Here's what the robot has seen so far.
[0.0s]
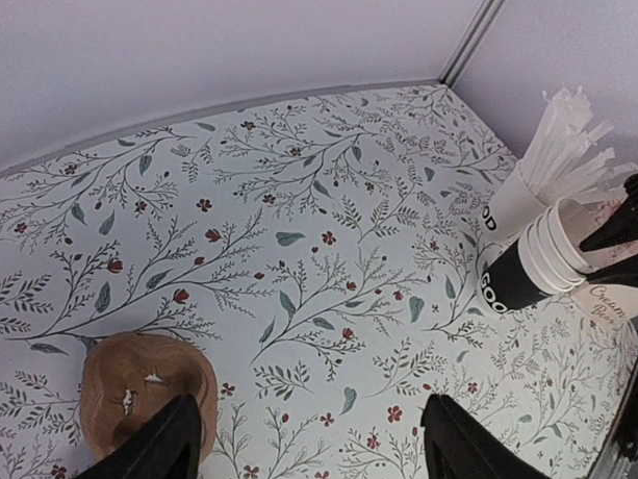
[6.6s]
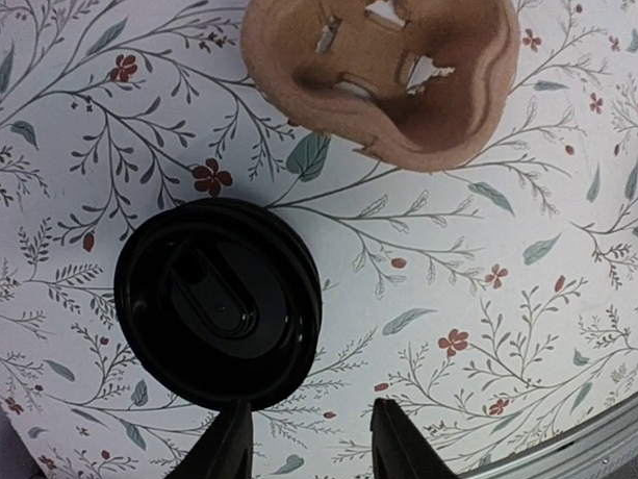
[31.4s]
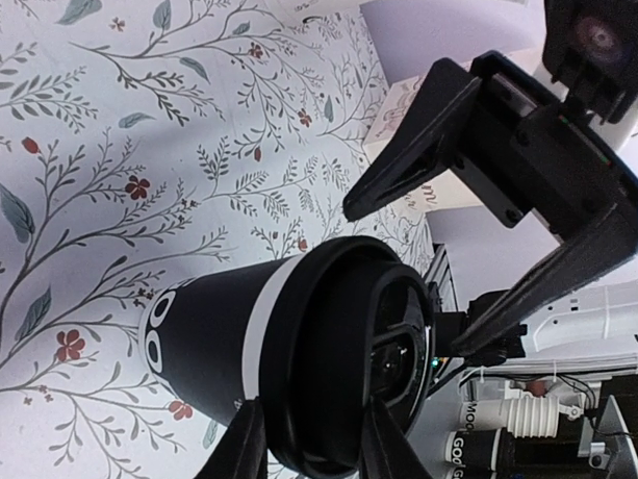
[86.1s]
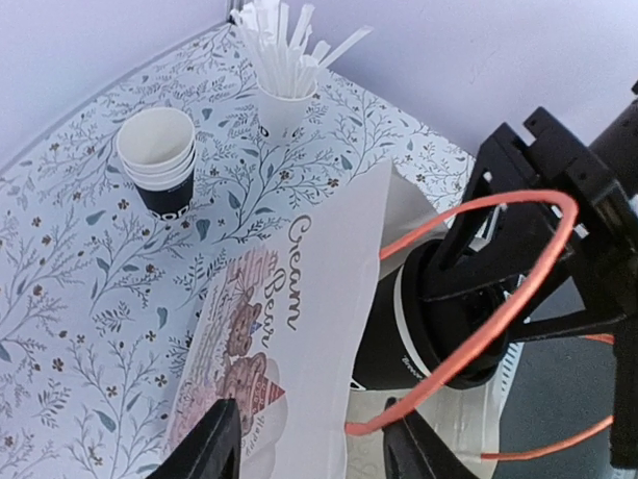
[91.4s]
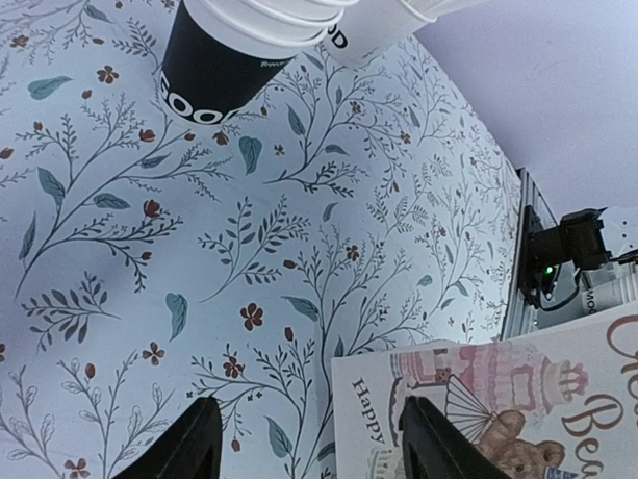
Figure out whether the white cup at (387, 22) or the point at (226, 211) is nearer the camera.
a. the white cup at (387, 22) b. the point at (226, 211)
b.
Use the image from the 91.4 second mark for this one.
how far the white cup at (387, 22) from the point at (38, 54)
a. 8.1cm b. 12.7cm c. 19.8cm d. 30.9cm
d.
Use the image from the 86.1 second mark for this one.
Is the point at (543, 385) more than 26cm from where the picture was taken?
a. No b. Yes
b.
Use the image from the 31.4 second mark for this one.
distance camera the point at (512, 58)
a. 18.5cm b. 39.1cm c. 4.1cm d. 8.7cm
b.
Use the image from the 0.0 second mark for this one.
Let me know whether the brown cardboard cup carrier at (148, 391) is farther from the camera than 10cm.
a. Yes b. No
a.
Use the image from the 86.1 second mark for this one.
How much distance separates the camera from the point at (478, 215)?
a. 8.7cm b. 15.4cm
b.
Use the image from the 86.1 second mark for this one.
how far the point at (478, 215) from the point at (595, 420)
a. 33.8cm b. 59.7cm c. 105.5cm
b.
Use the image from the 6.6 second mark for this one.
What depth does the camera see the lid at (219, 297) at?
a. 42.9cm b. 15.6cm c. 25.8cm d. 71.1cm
b.
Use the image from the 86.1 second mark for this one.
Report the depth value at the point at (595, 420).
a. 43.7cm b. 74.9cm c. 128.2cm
a.
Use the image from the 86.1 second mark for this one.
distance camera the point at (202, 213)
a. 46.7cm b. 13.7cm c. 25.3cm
a.
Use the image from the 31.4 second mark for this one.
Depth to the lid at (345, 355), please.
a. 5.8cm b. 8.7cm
b.
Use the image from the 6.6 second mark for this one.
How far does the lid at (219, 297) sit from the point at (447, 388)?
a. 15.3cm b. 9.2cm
a.
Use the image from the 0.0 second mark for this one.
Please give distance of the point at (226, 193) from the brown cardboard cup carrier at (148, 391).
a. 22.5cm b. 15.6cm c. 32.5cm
a.
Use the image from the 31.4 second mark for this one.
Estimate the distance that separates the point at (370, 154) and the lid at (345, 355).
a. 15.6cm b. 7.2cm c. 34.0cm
c.
